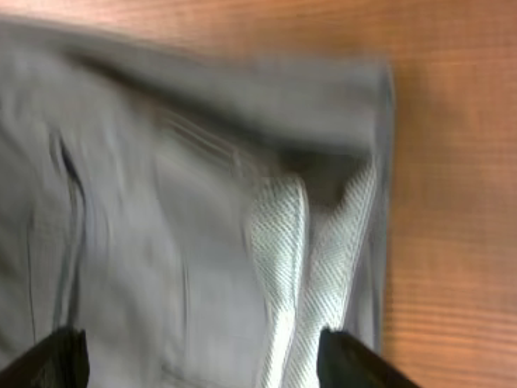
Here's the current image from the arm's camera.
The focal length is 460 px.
**Question:** Please estimate how far the grey cloth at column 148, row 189 lies ahead of the gripper tips along its pointing axis. Give it in centimetres. Tell me briefly.
**Answer:** Close to 13.8 cm.

**Question:** Gripper pointing at the grey cloth with under 2 cm of offset from its axis? Reply YES or NO.
**Answer:** NO

